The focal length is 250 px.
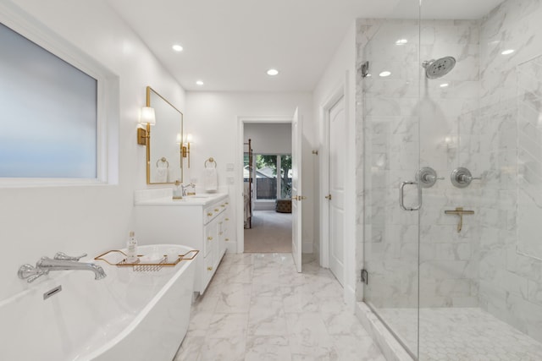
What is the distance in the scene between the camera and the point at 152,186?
8.63 feet

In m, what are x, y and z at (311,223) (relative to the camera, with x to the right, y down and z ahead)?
(0.62, 0.67, 3.79)

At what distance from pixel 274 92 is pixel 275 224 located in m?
3.25

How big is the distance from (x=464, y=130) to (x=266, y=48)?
1937mm

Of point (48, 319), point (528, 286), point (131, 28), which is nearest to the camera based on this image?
point (48, 319)

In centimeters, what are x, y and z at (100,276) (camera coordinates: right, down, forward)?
(-86, 49, 124)

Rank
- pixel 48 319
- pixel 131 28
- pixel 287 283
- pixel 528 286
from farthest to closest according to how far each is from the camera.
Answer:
pixel 287 283 > pixel 131 28 > pixel 528 286 > pixel 48 319

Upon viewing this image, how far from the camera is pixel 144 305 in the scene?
1737 mm

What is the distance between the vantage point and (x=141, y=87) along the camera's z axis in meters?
2.39

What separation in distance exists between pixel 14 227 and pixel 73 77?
1056mm

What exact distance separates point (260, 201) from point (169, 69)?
5707 mm

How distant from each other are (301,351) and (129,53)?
2739 mm

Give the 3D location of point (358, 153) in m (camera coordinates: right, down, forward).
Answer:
(0.74, -0.23, 2.08)

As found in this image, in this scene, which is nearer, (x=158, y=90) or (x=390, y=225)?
(x=390, y=225)

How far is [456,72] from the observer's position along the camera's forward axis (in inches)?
71.3

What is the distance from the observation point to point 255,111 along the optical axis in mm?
3775

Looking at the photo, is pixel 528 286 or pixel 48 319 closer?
pixel 48 319

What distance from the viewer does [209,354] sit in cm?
158

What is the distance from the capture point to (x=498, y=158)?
1743 millimetres

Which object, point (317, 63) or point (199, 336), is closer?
point (199, 336)

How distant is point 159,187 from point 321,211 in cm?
199

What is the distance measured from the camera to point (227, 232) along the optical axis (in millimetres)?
3574

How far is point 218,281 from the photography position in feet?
8.81
